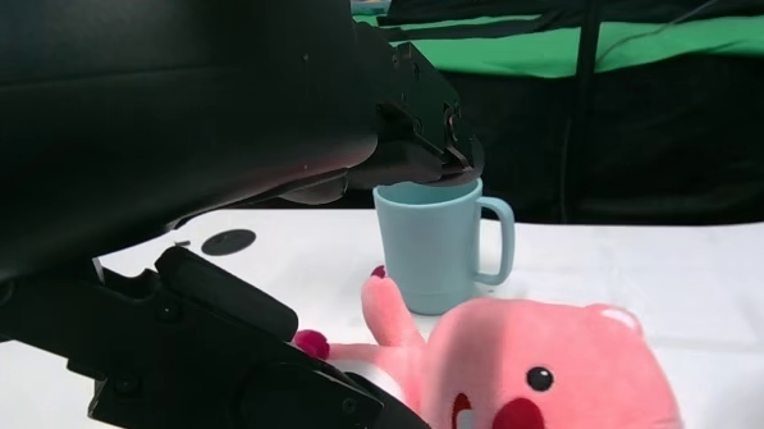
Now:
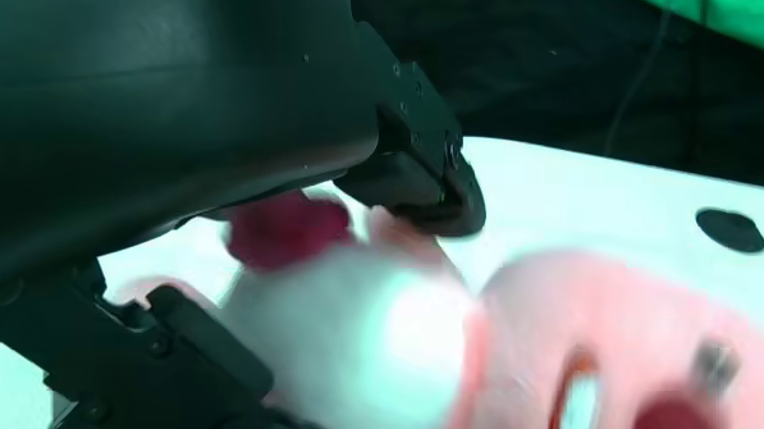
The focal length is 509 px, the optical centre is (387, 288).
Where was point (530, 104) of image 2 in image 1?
out of view
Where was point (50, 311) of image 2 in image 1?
on the gripper
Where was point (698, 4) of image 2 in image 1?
out of view
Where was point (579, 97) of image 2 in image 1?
out of view
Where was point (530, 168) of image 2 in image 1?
out of view
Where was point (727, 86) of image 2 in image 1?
out of view
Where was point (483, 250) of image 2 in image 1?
out of view
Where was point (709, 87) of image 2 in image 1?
out of view
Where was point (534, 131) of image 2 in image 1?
out of view
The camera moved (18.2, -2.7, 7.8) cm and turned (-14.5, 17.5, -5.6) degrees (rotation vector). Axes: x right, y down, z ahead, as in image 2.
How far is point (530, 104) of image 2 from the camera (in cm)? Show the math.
Match in image 1: out of view, so can't triangulate
Estimated depth ≈ 68.4 cm
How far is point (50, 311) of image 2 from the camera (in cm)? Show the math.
Match in image 1: it moves with the camera, so can't triangulate
Estimated depth ≈ 7.2 cm
